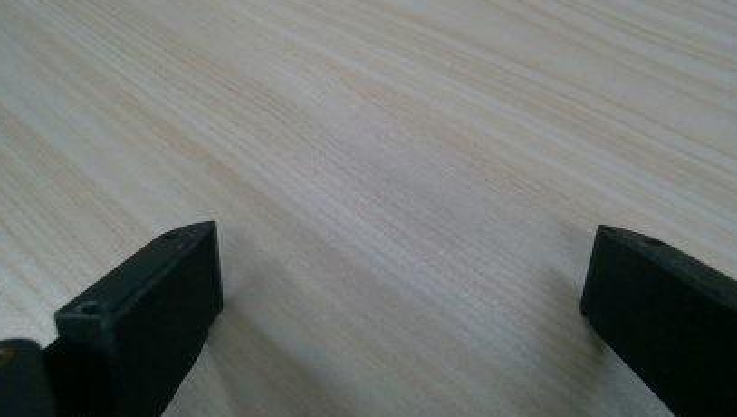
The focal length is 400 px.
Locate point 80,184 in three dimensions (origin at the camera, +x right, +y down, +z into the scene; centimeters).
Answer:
(-8.6, -0.7, 11.5)

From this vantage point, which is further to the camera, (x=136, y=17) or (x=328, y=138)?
(x=136, y=17)

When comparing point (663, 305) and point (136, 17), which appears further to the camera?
point (136, 17)

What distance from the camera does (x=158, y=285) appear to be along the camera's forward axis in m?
0.062

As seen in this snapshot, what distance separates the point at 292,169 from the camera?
0.119m

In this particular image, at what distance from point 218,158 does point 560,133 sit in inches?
4.25

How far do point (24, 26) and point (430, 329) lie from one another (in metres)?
0.182

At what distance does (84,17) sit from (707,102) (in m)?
0.227

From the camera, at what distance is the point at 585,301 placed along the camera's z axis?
0.099 m

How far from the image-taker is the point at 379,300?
0.102 meters

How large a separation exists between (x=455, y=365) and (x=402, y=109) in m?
0.079

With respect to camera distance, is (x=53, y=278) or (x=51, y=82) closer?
(x=53, y=278)

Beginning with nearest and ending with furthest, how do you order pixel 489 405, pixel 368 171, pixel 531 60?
pixel 489 405 < pixel 368 171 < pixel 531 60

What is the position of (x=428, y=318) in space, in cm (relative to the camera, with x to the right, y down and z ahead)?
(1.5, 2.8, 10.0)

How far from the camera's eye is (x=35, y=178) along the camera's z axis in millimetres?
116

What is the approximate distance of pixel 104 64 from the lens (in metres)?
0.138

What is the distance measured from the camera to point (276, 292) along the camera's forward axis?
0.102 metres

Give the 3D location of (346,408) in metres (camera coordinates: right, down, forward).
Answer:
(-0.005, 0.046, 0.090)

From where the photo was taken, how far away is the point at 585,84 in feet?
0.446

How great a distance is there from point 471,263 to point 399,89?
0.209 ft

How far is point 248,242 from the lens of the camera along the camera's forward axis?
10.8 centimetres

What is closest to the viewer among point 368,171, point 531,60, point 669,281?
point 669,281
